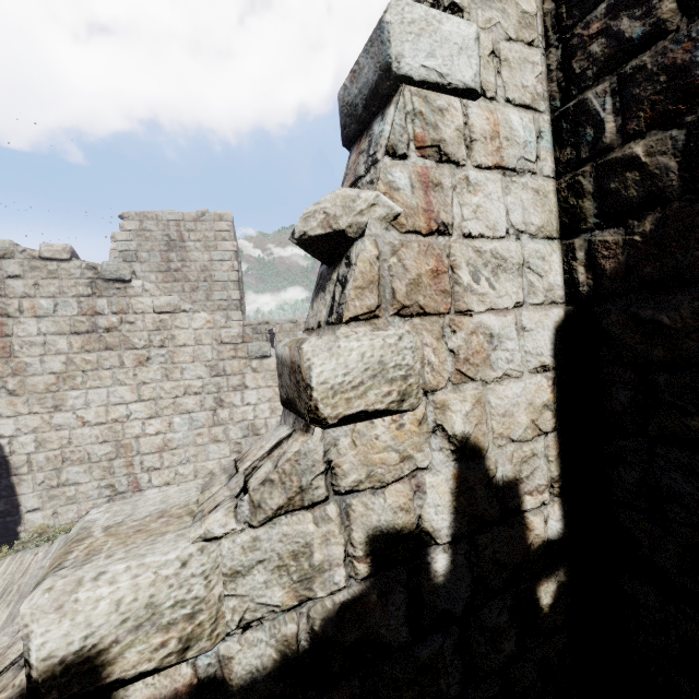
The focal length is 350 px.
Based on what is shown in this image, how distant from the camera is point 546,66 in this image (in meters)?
2.63

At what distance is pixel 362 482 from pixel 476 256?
1.59 metres

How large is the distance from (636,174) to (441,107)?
127 centimetres

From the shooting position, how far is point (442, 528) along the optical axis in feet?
6.97

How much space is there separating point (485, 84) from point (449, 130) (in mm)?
511

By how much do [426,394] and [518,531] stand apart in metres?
1.22

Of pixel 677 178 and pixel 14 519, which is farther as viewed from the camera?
pixel 14 519

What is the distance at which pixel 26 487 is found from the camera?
8.48 meters

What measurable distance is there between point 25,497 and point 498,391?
36.9 ft

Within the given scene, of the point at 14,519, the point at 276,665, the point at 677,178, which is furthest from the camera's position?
the point at 14,519

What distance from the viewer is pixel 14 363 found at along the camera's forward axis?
8.45 m

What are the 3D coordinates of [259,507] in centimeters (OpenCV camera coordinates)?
(-43, 76, 168)

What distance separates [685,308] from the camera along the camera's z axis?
6.58 feet

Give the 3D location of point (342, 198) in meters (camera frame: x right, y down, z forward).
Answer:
(-0.04, -0.90, 2.08)

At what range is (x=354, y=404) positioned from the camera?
186 centimetres

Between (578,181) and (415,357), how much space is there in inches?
71.3

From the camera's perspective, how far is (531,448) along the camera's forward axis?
8.07 feet

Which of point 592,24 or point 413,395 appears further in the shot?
point 592,24

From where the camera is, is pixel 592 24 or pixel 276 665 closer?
pixel 276 665

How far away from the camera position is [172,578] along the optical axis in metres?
1.48

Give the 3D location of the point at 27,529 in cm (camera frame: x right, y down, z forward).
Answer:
(-781, 436, 848)

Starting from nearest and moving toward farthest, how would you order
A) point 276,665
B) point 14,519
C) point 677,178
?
point 276,665
point 677,178
point 14,519

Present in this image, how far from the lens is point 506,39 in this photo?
8.08 ft
